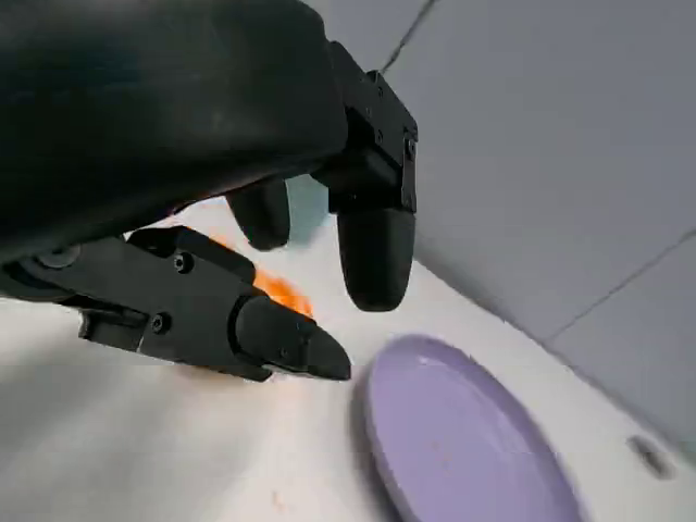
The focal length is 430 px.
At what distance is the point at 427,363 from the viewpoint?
32.8 cm

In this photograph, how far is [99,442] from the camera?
171 millimetres

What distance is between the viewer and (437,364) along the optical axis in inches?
13.17

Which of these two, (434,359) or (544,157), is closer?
(434,359)

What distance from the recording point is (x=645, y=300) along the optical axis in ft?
1.534

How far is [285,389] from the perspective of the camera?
0.801 ft

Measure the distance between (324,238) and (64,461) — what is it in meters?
0.278

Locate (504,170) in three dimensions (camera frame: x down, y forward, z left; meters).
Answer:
(-0.097, 0.445, -0.156)

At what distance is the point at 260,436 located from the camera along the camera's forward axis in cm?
21.2

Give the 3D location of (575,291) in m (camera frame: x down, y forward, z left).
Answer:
(0.033, 0.481, -0.250)

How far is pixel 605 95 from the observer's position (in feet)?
1.316

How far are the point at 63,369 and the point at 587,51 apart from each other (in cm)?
46.5

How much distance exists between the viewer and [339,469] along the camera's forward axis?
22.2 centimetres

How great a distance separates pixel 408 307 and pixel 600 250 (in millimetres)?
230

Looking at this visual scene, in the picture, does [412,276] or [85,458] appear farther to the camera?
[412,276]

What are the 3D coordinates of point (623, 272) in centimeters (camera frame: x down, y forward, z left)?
(1.1, 46.0, -29.2)

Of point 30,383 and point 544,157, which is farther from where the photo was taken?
point 544,157

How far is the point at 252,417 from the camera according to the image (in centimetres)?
21.9

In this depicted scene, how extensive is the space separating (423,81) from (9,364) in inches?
15.68

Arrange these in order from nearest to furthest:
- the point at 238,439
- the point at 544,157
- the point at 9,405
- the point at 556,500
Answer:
the point at 9,405, the point at 238,439, the point at 556,500, the point at 544,157

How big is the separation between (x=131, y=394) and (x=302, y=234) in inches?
7.64

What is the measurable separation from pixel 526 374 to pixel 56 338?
386mm

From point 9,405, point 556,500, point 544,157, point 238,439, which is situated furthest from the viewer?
point 544,157
